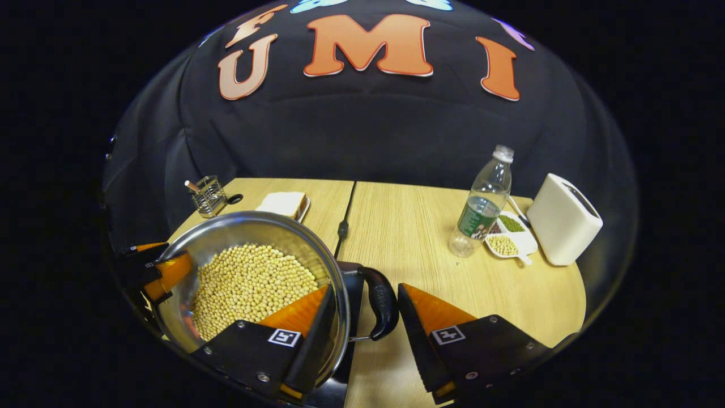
What's the camera's distance to the bottle at x=482, y=204, in centimeters?
Answer:
23.0
What's the camera's distance to the desk at x=419, y=237, in centimeters?
Answer:
35.1
What's the camera's distance to the soybeans at x=249, y=287, in centimeters?
Answer:
16.7
